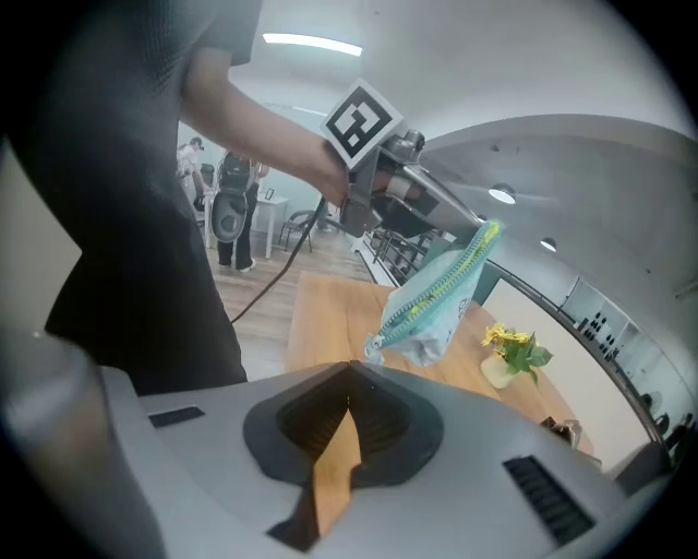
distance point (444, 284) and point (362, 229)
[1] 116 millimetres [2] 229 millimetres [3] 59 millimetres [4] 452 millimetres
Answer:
[1]
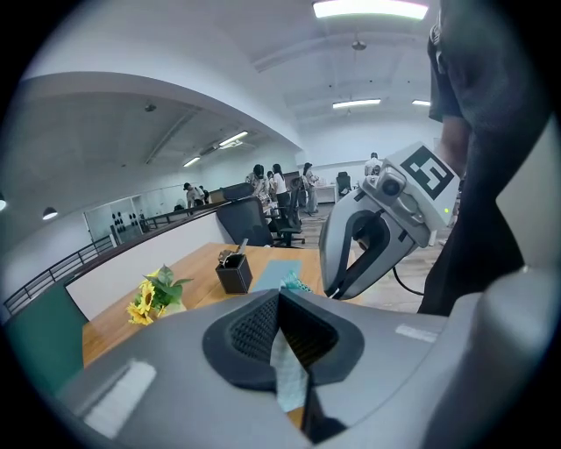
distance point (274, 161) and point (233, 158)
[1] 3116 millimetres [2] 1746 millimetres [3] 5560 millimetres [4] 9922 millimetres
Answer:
[2]
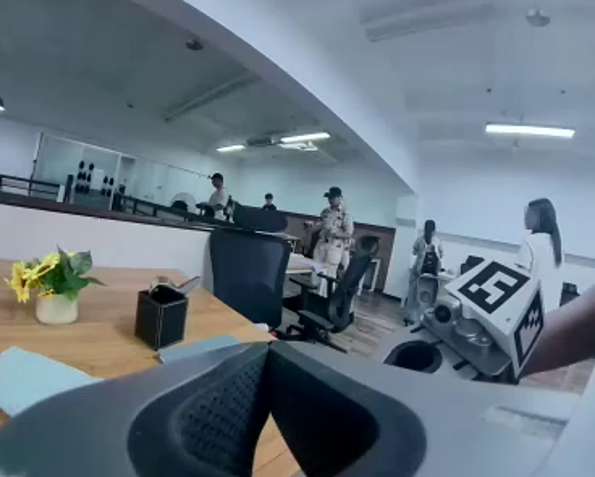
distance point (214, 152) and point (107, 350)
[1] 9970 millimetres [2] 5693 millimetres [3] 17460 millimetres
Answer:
[2]
